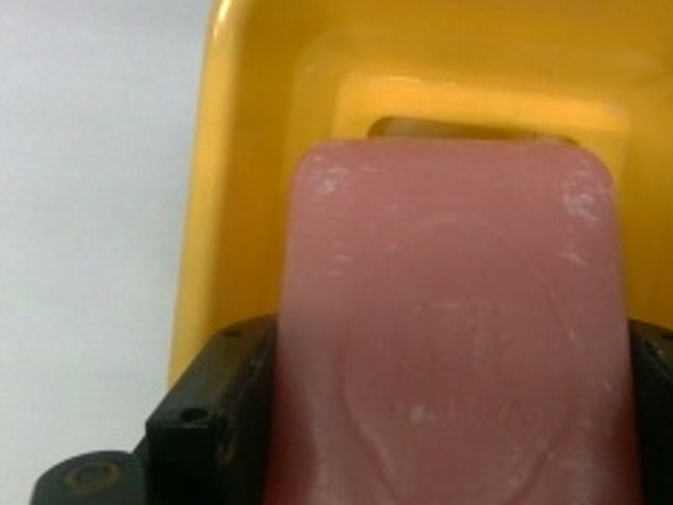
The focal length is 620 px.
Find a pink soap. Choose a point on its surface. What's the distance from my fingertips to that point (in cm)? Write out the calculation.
Where the fingertips would meet: at (429, 384), depth ~ 11.2 cm
Pink soap: at (457, 409), depth ~ 8.4 cm
Forward = object depth - fingertip depth = 8.4 - 11.2 = -2.8 cm
Right of the fingertips ~ 0.2 cm
Down from the fingertips ~ 0.1 cm
Distance = sqrt(forward**2 + right**2 + down**2) = sqrt((-2.8)**2 + 0.2**2 + 0.1**2) = 2.8 cm
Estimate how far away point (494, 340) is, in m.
0.085
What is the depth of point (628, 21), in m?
0.101
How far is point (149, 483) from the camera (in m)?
0.068
